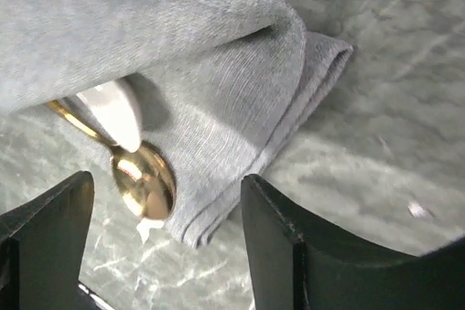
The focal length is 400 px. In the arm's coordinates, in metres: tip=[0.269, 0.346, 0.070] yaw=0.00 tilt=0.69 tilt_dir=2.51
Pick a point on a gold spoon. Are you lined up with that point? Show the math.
Gold spoon: pixel (142, 173)
Spot straight below the gripper: (206, 149)
Error right in the picture ≈ -0.035 m
Error up in the picture ≈ -0.024 m
Picture right, in the arm's axes = (cos(yaw), sin(yaw)) = (cos(0.00), sin(0.00)) = (1.000, 0.000)
Picture up, in the arm's axes = (-sin(yaw), cos(yaw)) = (0.000, 1.000)
Move = error right × picture right + error up × picture up = -0.035 × (1.000, 0.000) + (-0.024) × (0.000, 1.000) = (-0.035, -0.024) m
Target = tip + move = (0.269, 0.346) + (-0.035, -0.024) = (0.234, 0.322) m
Length of the move = √((-0.035)² + (-0.024)²) = 0.042 m
Lined up (within 0.02 m)? 0.042 ≥ 0.02, so no
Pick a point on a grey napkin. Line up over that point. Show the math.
Grey napkin: pixel (48, 31)
Spot straight below the gripper: (206, 149)
Error right in the picture ≈ -0.074 m
Error up in the picture ≈ 0.044 m
Picture right, in the arm's axes = (cos(yaw), sin(yaw)) = (cos(0.00), sin(0.00)) = (1.000, 0.000)
Picture up, in the arm's axes = (-sin(yaw), cos(yaw)) = (0.000, 1.000)
Move = error right × picture right + error up × picture up = -0.074 × (1.000, 0.000) + 0.044 × (0.000, 1.000) = (-0.074, 0.044) m
Target = tip + move = (0.269, 0.346) + (-0.074, 0.044) = (0.195, 0.390) m
Length of the move = √((-0.074)² + 0.044²) = 0.086 m
Lined up before the move (within 0.02 m)? 0.086 ≥ 0.02, so no
